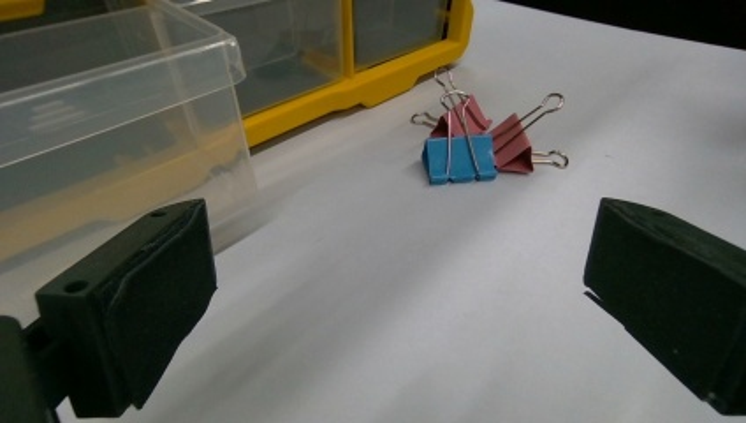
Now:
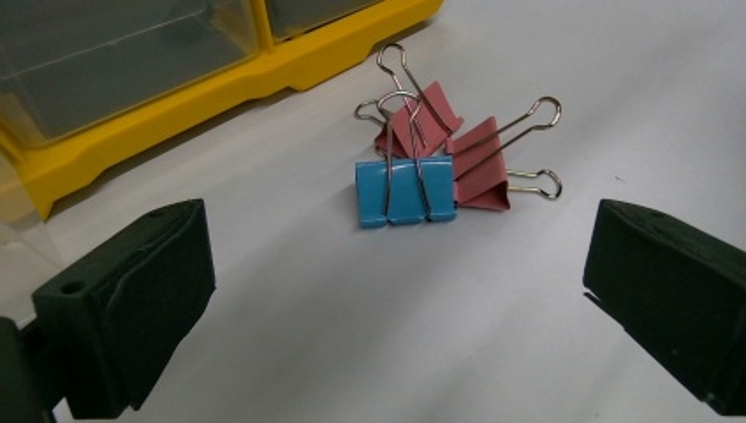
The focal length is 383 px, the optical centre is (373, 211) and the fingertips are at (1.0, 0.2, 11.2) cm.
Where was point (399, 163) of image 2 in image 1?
[456, 138]
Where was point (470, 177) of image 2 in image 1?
[504, 150]
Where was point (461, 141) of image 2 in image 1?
[494, 131]
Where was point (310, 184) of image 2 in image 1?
[387, 161]
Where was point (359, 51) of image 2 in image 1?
[408, 82]
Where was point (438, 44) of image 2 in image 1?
[466, 78]
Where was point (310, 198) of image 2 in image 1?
[389, 169]
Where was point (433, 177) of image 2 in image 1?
[479, 146]
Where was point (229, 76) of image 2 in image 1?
[322, 92]
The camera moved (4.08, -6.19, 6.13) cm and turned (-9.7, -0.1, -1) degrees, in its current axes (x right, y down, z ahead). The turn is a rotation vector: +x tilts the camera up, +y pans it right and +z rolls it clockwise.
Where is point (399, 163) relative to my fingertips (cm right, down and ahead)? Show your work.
In image 1: (456, 138)
Lens distortion: small
With the camera's turn undone = (456, 138) rotated by (9.7, 0.1, 1) degrees = (463, 69)
Disparity in y = 69 - 163 = -94 px
Pixels from centre = 69 - 211 = -142 px
Depth = (focal length * move down - pixels from centre * move ahead) / disparity = (383 * (-6.19) - (-142) * 6.13) / (-94) = (-2370.77 - (-870.46)) / (-94) = -1500.31 / (-94) = 16.0 cm
Right of the camera = (x - centre x) * depth / focal length = (399 - 373) * 16.0 / 383 = 1.1 cm
Down from the camera = (y - centre y) * depth / focal length = (163 - 211) * 16.0 / 383 = -2.0 cm
Offset = (right, down, depth) - fingertips = (1.1, -2.0, 16.0) - (1.0, 0.2, 11.2) = (0.1, -2.2, 4.8) cm
Between the fingers? no
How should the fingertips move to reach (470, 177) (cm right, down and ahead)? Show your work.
In image 1: (504, 150)
Lens distortion: small
With the camera's turn undone = (504, 150) rotated by (9.7, 0.1, 1) degrees = (512, 83)
Disparity in y = 83 - 177 = -94 px
Pixels from centre = 83 - 211 = -128 px
Depth = (focal length * move down - pixels from centre * move ahead) / disparity = (383 * (-6.19) - (-128) * 6.13) / (-94) = (-2370.77 - (-784.64)) / (-94) = -1586.13 / (-94) = 16.9 cm
Right of the camera = (x - centre x) * depth / focal length = (470 - 373) * 16.9 / 383 = 4.3 cm
Down from the camera = (y - centre y) * depth / focal length = (177 - 211) * 16.9 / 383 = -1.5 cm
Offset = (right, down, depth) - fingertips = (4.3, -1.5, 16.9) - (1.0, 0.2, 11.2) = (3.3, -1.7, 5.7) cm
Between the fingers? no
